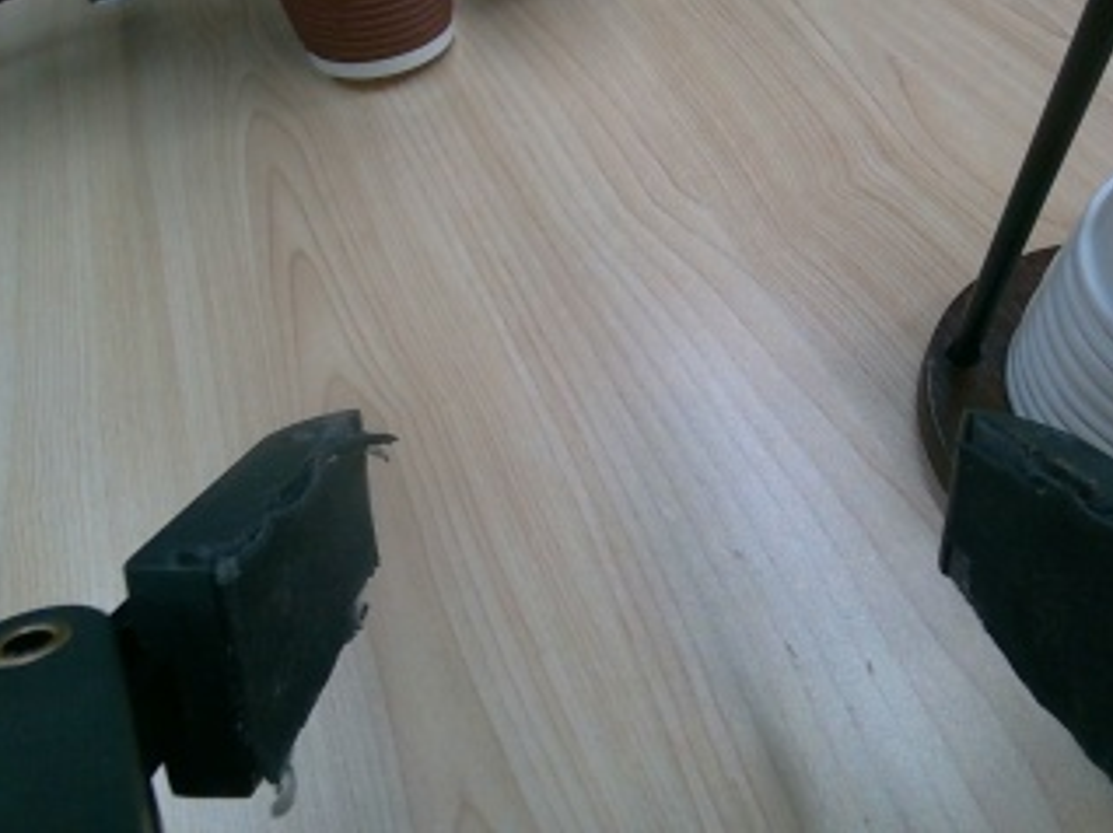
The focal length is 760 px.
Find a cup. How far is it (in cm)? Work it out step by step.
Position in the image: (372, 36)
Edge pixels: (299, 36), (449, 36)
Apparent size = 449 - 299 = 150 px
True size ≈ 5.8 cm
Depth = focal length × true size / apparent size = 760 × 5.8 / 150 = 29.4 cm
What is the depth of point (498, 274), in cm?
24.5
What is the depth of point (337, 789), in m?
0.170
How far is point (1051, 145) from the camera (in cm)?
13.7
